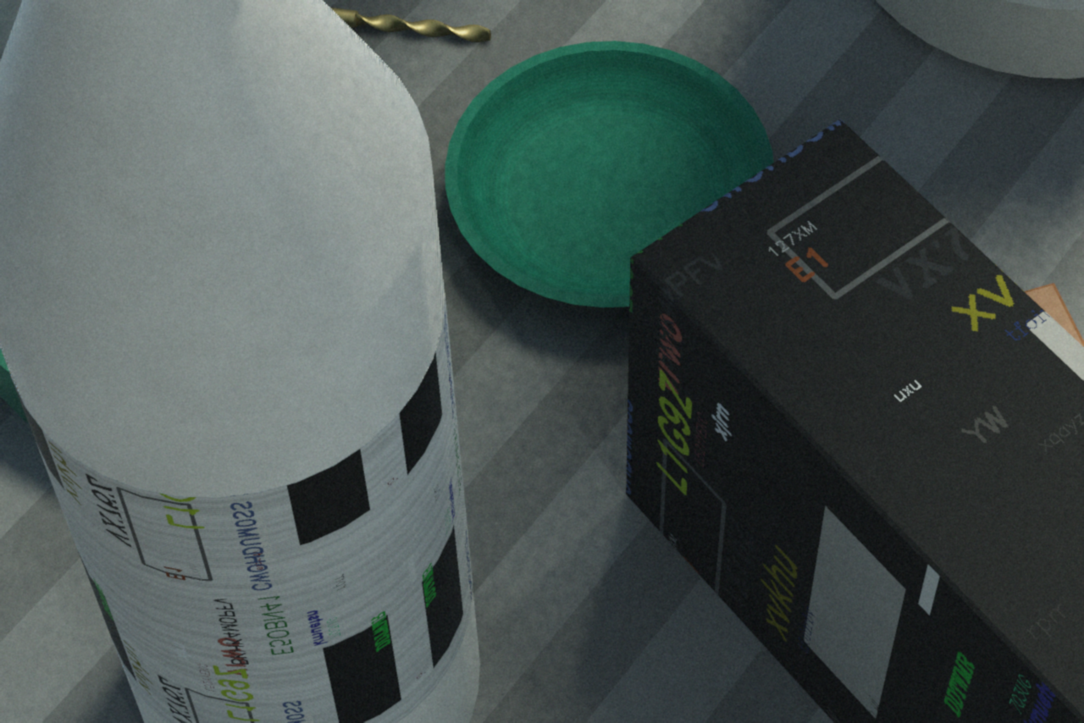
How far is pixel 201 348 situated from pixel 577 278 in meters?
0.238

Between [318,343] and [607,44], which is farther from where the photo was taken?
[607,44]

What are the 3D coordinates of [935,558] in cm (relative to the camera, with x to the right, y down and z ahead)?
(7.2, 3.6, 45.6)

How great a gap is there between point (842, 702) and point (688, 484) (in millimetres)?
57

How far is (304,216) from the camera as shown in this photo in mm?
369

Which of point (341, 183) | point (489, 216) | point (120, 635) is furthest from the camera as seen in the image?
point (489, 216)

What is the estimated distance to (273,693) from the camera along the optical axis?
0.474m

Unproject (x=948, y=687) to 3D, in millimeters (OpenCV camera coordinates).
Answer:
(79, 63, 481)

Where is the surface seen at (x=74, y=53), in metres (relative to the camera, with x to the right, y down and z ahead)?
(-0.066, -0.043, 0.348)

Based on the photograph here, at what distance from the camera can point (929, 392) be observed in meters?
0.475

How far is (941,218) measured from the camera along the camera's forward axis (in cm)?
49.7

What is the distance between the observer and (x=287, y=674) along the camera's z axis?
1.534 ft

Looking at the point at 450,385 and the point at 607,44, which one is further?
the point at 607,44

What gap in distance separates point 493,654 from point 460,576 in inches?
2.60

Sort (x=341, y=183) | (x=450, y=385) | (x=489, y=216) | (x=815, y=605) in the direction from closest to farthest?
1. (x=341, y=183)
2. (x=450, y=385)
3. (x=815, y=605)
4. (x=489, y=216)

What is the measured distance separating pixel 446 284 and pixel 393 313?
217mm

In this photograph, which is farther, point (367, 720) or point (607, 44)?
point (607, 44)

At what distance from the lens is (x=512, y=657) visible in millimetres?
556

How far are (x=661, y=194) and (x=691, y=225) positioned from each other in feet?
0.400

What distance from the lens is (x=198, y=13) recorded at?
34.3 centimetres

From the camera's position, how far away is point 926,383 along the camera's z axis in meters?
0.476

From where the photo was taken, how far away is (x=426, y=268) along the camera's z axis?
401 mm
